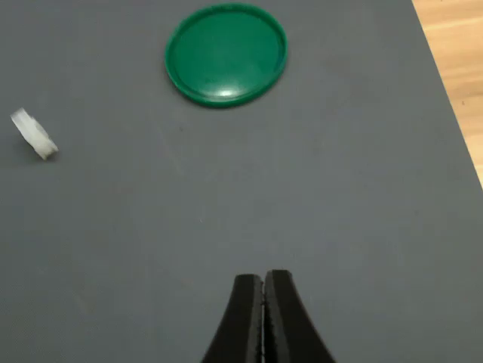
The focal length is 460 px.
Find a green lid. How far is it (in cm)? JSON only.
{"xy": [225, 53], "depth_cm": 33.4}
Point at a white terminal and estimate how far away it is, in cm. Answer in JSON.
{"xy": [35, 135], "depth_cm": 30.1}
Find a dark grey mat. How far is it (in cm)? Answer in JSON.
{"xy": [302, 197], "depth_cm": 28.3}
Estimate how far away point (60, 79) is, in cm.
34.5
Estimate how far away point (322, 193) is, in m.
0.282
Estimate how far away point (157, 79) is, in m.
0.335
